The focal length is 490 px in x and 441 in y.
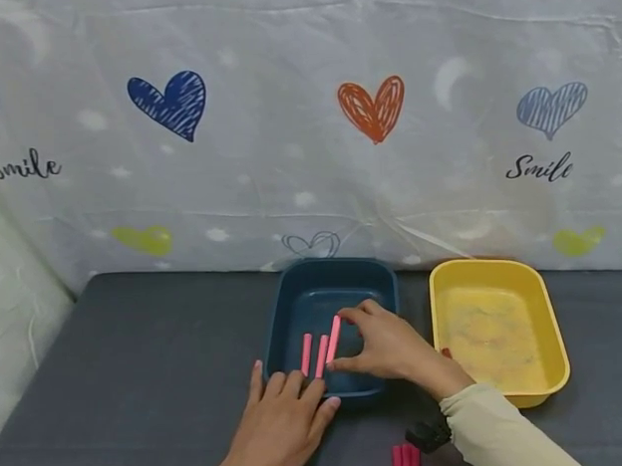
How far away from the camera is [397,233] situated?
2.204 ft

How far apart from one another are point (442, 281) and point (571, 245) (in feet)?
0.671

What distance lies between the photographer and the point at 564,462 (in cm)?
38.8

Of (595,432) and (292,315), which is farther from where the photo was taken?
(292,315)

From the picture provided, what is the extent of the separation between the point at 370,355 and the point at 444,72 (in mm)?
344

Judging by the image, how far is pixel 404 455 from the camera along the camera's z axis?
52.4 centimetres

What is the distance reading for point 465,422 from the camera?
43.5 cm

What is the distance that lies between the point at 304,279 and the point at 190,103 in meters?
0.319

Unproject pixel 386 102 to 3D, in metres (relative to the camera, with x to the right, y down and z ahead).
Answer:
(0.083, -0.156, 0.545)

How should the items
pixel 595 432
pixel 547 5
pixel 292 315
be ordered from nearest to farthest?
pixel 547 5
pixel 595 432
pixel 292 315

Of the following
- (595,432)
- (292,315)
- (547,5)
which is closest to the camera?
(547,5)

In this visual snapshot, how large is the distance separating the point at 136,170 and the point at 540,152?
1.598ft

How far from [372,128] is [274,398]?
1.128 feet

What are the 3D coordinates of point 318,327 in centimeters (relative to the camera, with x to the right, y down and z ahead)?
(1.0, 14.6, 68.1)

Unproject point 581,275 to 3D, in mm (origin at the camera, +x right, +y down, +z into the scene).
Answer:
(438, 73, 733)

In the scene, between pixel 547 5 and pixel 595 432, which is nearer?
pixel 547 5

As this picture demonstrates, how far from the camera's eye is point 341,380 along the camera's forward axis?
63.4 cm

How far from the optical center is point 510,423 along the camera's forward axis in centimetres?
42.3

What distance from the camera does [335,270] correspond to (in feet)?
2.502

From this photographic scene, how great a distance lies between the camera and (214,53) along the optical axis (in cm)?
51.9

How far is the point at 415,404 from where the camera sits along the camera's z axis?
58.6 centimetres

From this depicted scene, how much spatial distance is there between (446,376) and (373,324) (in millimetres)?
106
